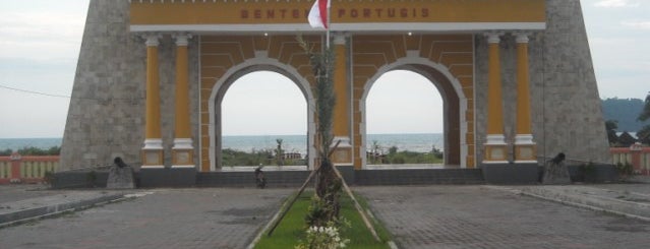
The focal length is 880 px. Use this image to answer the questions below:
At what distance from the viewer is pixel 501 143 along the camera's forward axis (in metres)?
28.9

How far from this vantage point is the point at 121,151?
3006cm

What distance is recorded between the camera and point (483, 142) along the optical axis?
99.5 ft

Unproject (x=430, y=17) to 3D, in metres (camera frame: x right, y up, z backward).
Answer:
(3.43, 3.46, -28.55)

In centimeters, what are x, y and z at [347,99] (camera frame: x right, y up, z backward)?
(76, 86, -2981)

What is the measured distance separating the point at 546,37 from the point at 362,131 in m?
7.23

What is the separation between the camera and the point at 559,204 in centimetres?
2023

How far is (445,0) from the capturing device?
93.8 feet

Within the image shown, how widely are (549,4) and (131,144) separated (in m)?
15.3

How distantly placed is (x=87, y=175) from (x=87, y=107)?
2625mm

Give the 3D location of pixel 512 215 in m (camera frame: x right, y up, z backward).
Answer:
(3.71, -1.81, -17.44)

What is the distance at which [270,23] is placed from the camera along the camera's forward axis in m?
28.4

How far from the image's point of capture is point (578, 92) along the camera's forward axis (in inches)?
1207

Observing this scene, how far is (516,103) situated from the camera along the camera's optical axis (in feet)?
98.9

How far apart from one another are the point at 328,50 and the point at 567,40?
17.9m

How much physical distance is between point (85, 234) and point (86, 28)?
16878mm

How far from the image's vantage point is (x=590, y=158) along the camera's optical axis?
30891mm

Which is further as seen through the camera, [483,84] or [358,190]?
[483,84]

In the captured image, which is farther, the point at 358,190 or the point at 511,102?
the point at 511,102

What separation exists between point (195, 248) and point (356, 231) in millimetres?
2878
